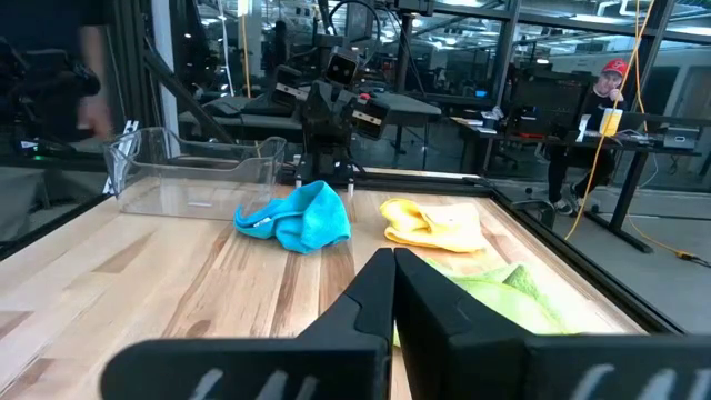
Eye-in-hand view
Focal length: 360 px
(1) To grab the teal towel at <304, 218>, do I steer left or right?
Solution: Confirmed: left.
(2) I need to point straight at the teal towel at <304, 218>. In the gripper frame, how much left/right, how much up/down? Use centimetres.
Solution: Move 9.0 centimeters left and 14.0 centimeters down.
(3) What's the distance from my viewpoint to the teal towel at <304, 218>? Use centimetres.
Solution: Maybe 49.5 centimeters.
